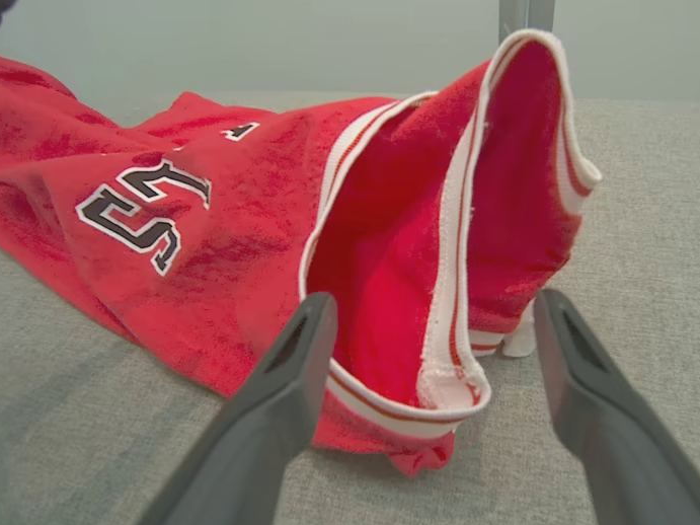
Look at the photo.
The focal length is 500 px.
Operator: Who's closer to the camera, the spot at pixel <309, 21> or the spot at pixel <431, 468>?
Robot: spot at pixel <431, 468>
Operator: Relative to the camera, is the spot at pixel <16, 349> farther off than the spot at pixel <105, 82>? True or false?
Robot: False
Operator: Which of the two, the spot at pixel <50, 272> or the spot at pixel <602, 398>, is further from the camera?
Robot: spot at pixel <50, 272>
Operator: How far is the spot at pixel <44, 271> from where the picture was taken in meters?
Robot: 0.299
